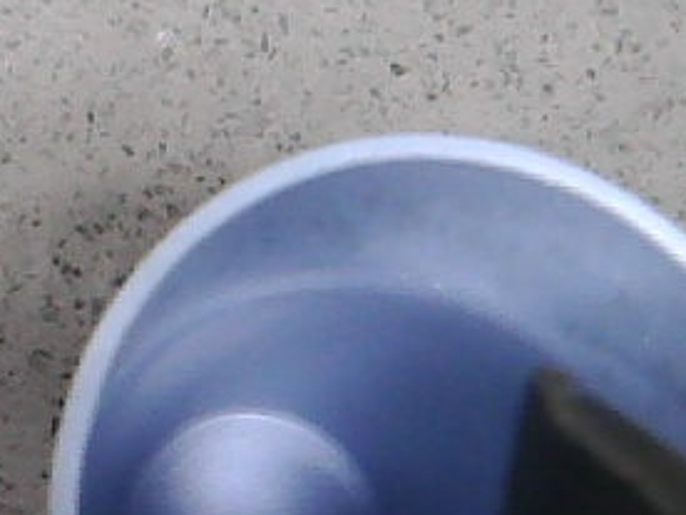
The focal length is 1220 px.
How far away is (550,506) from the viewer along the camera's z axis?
0.348 feet

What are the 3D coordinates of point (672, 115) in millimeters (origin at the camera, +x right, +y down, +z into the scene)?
(67, -30, 265)

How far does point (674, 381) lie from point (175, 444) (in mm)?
102

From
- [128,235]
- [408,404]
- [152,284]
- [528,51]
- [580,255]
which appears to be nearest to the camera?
[152,284]

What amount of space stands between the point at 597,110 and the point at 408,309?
0.107 m

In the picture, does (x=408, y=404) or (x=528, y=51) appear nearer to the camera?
(x=408, y=404)

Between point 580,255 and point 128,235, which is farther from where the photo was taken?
point 128,235

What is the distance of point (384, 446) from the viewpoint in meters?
0.212

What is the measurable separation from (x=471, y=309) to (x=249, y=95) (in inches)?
3.69

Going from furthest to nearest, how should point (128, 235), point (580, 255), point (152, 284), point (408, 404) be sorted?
point (128, 235)
point (408, 404)
point (580, 255)
point (152, 284)

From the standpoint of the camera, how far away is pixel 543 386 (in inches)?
4.34

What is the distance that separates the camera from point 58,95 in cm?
23.1

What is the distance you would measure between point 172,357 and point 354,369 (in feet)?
0.100

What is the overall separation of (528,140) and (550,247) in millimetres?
115

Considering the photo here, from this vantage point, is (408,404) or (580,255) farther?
(408,404)

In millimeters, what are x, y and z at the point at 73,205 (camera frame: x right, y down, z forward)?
(-51, -10, 226)

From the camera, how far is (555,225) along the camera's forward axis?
139 mm

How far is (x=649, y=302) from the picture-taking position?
14.0 cm

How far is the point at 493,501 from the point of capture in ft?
0.612

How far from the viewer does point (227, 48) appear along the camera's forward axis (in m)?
0.243

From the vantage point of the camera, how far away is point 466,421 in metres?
0.185

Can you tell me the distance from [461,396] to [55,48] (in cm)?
10.8

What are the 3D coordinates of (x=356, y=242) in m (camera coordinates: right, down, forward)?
(0.002, -0.002, 0.151)
